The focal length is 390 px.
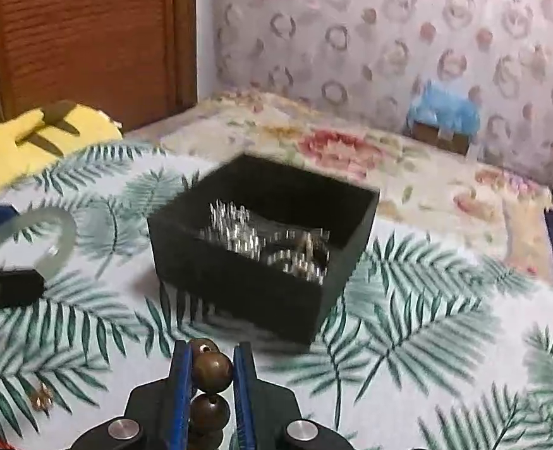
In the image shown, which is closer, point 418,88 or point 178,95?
point 178,95

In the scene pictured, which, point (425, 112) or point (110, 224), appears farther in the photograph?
point (425, 112)

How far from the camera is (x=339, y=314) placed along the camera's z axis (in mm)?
265

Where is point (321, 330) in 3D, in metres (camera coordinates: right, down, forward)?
(0.031, 0.069, 0.252)

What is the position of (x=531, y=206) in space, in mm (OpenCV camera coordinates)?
(845, -80, 1079)

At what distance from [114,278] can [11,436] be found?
144 millimetres

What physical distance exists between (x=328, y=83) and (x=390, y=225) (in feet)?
6.254

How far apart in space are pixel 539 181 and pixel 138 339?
2174mm

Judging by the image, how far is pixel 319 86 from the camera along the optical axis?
211.1 centimetres

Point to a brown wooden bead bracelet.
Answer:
(212, 370)

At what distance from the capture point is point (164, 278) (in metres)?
0.276

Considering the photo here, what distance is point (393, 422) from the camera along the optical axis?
197 mm

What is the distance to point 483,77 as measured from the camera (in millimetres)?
1719

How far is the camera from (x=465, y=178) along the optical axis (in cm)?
117.2

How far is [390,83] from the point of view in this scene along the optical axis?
1951 mm

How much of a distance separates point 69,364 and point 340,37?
210.2cm

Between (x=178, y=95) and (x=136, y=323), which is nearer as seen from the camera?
(x=136, y=323)

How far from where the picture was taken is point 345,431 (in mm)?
191
